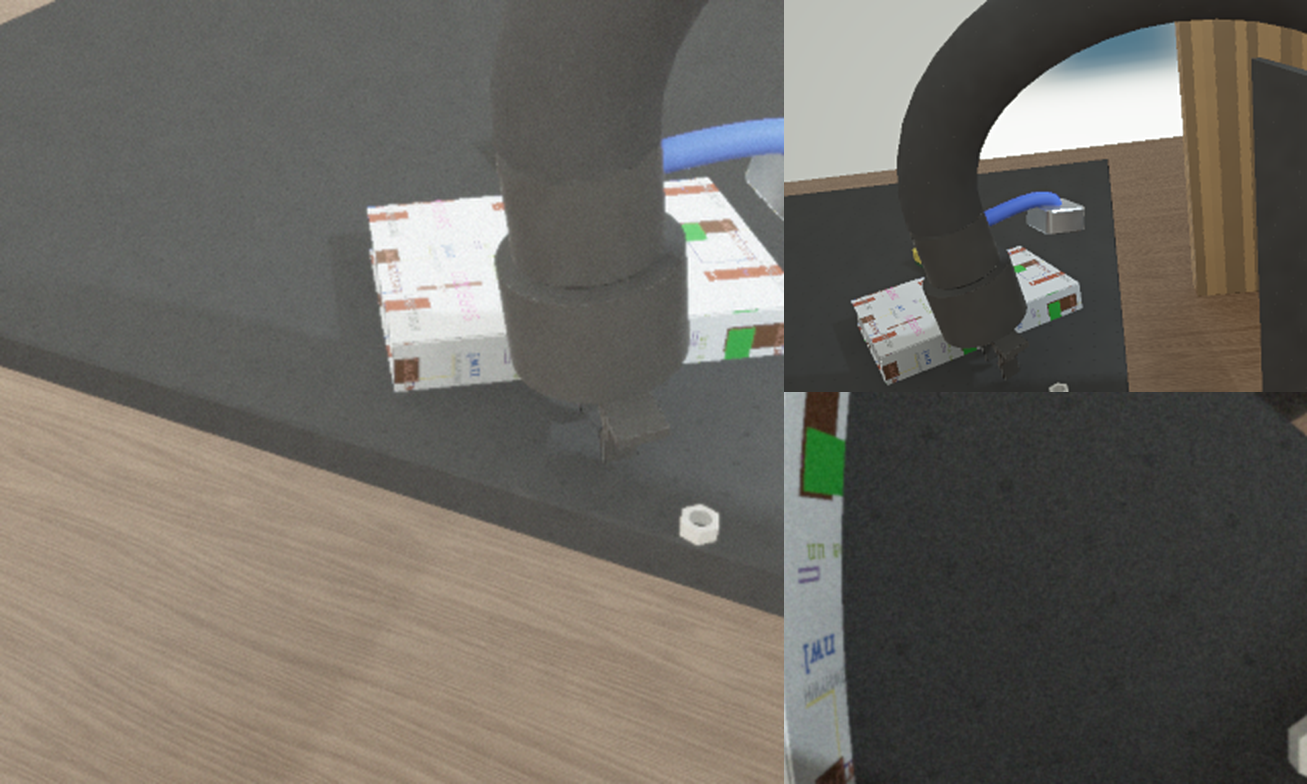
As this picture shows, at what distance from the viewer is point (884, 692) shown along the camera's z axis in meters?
0.138

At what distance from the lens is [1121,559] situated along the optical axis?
12.9cm

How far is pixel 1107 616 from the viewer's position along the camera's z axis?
0.130m

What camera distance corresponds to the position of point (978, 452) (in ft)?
0.427

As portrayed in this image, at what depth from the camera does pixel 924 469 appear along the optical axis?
0.432 ft

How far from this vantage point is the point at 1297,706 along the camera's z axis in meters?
0.127

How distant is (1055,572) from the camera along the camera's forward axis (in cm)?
13.1
